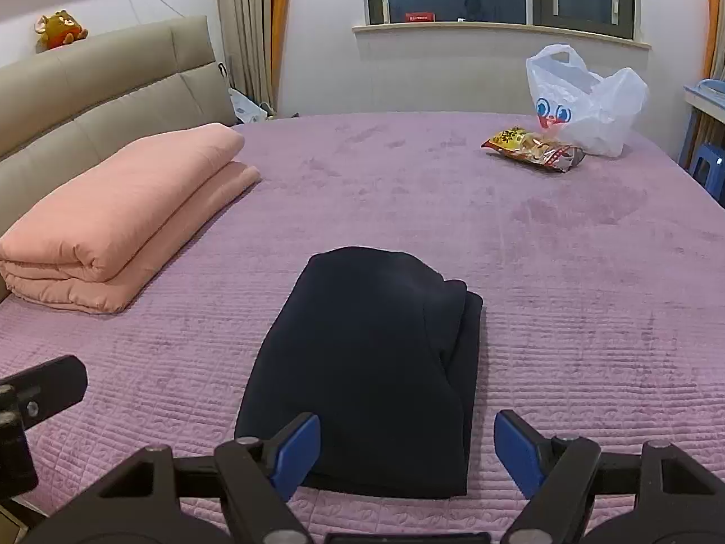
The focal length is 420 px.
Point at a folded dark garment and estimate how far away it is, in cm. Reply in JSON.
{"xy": [372, 364], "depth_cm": 42.5}
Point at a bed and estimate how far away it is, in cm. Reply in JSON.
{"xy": [602, 274], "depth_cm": 63.9}
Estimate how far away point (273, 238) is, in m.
0.80
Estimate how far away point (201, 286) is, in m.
0.69
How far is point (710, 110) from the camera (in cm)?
144.4
